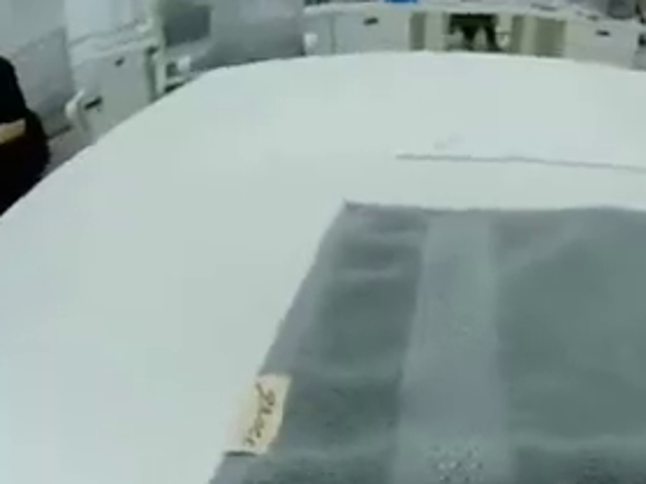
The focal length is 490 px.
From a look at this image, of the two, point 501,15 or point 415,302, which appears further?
point 501,15

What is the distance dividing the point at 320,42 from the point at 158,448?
256.0cm

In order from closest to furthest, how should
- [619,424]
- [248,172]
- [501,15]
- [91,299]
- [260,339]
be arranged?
1. [619,424]
2. [260,339]
3. [91,299]
4. [248,172]
5. [501,15]

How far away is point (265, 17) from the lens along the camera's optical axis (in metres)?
2.287

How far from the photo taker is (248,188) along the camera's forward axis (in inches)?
16.20

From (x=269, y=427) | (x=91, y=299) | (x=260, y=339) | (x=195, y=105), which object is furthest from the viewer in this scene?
(x=195, y=105)

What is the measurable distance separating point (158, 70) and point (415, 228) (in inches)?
106.74

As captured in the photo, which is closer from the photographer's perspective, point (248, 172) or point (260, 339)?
point (260, 339)

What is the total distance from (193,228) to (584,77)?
2.181ft

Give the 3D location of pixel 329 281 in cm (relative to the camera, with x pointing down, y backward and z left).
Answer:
(2.1, -26.8, -0.4)

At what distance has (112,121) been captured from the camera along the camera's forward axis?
9.403 ft

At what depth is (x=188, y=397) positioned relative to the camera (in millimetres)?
218

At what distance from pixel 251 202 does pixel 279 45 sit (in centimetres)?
210.8

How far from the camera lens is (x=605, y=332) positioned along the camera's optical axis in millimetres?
193

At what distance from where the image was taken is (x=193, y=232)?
1.183 ft

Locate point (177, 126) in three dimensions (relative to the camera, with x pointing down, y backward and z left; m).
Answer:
(-0.160, -0.638, 0.204)

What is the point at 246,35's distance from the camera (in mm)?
2274

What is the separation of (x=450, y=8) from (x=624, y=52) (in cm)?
103.5

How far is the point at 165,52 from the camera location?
2416 millimetres

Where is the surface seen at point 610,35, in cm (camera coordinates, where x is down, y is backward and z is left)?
(-126.6, -228.3, -146.7)

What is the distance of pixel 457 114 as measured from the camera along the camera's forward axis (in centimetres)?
52.2

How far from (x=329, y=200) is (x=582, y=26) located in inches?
106.24

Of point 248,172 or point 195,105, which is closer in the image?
point 248,172
